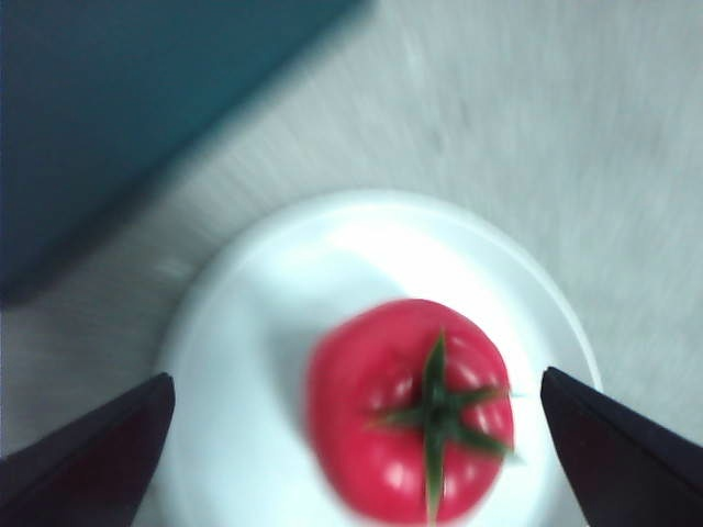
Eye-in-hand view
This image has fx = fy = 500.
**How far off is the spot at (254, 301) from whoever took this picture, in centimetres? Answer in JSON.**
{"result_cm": 22.3}

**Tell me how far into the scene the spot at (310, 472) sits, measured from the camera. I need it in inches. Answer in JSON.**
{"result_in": 8.3}

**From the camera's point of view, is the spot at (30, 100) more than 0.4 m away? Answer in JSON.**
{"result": false}

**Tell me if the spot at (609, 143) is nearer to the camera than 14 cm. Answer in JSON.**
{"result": false}

